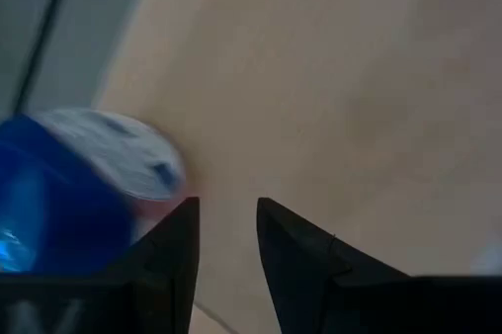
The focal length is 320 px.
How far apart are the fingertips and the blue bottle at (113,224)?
1.6 inches

